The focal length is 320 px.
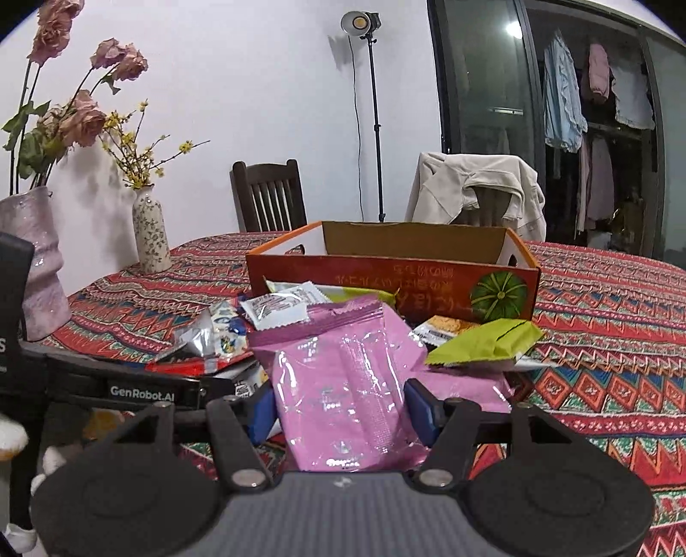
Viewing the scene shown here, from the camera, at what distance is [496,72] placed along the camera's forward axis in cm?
148.6

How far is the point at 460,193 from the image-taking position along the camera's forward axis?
3.740ft

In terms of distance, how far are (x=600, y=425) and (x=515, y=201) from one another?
3.680 feet

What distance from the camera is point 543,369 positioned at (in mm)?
237

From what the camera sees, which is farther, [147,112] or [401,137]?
[401,137]

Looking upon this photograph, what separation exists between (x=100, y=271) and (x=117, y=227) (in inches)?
4.55

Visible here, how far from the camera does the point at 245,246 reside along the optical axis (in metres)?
0.75

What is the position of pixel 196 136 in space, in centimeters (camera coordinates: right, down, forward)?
(-44.7, -52.6, 78.9)

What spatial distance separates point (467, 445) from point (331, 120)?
1.81m

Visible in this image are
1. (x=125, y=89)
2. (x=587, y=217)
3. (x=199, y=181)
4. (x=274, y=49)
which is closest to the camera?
(x=125, y=89)

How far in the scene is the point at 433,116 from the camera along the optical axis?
5.496 feet

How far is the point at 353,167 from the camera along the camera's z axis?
176.9 centimetres

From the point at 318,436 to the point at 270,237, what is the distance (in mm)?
778

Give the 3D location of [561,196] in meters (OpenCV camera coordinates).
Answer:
(2.171, -1.129, 2.498)

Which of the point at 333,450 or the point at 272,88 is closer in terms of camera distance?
the point at 333,450

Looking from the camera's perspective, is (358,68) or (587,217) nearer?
(358,68)

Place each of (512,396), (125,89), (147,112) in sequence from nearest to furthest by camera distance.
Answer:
(512,396)
(125,89)
(147,112)

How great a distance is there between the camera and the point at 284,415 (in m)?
0.12

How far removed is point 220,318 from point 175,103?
0.83 meters

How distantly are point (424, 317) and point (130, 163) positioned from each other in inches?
26.06

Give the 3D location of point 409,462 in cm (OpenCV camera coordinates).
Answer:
(2.6, 6.0, 11.4)

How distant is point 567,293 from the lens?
1.241ft

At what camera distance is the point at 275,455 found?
0.18m
